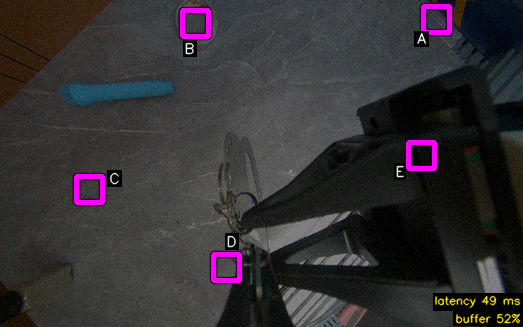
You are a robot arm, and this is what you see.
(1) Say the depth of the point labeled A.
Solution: 45.2 cm
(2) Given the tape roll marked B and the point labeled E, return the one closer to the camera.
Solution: the point labeled E
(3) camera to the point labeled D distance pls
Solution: 41.4 cm
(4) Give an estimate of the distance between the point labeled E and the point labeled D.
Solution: 43.6 cm
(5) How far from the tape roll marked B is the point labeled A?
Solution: 59.4 cm
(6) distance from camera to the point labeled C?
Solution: 42.5 cm
